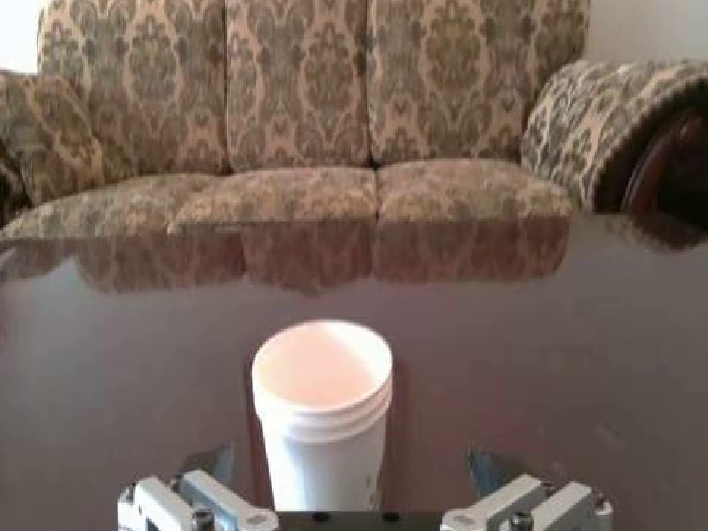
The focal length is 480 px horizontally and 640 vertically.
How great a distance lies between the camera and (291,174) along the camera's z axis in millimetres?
1568

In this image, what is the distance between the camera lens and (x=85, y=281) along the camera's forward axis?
675mm

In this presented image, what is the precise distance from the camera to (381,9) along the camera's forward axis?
5.730ft

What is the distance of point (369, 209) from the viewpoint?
121.1cm

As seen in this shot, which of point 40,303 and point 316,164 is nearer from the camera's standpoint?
point 40,303

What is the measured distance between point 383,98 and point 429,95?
159 mm

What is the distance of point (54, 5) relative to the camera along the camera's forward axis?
1.770 meters

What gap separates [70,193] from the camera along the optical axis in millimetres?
1468

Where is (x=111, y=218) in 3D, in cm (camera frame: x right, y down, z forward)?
(-66.4, -9.7, 126.4)

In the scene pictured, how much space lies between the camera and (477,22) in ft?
5.609

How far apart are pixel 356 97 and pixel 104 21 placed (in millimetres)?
974

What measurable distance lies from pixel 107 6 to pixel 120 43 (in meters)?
0.117

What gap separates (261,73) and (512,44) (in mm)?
890

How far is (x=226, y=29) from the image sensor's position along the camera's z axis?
178.6 centimetres

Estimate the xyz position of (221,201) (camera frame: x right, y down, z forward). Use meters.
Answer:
(-0.367, -0.133, 1.300)

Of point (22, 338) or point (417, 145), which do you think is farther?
point (417, 145)

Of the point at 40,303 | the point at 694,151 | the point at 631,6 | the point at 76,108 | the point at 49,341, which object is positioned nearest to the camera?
the point at 49,341

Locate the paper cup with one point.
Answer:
(319, 404)
